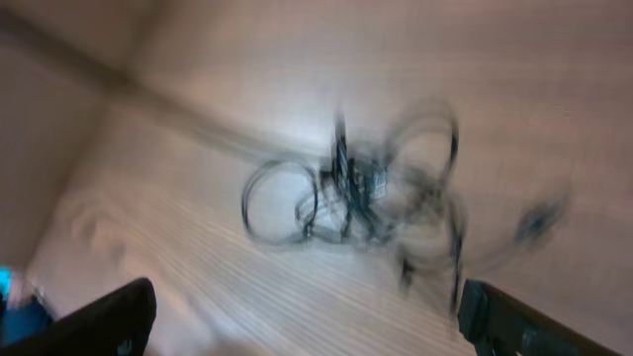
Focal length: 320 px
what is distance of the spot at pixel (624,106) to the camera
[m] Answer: Estimated at 0.274m.
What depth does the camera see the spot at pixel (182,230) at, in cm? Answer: Estimated at 50.2cm.
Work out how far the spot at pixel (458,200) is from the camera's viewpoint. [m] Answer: It's roughly 0.317m from the lens.
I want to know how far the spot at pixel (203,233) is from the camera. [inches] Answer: Close to 18.8in.
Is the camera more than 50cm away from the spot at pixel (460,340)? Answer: No
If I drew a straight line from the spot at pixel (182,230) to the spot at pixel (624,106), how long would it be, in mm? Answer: roughly 546mm
